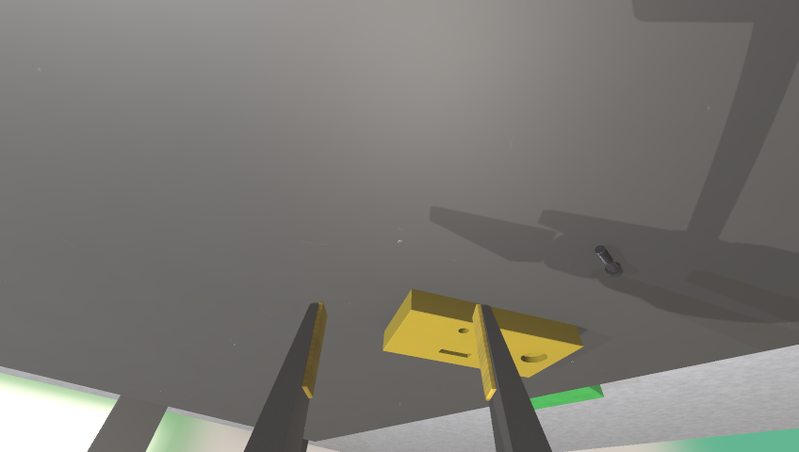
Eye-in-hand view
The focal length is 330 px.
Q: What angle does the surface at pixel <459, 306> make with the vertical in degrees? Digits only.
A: 0
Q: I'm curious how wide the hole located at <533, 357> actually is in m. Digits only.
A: 0.022
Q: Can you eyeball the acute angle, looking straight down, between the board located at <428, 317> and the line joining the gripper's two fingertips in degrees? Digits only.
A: 18
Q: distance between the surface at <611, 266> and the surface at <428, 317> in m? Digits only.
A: 0.125
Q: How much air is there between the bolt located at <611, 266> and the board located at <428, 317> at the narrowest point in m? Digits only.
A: 0.073
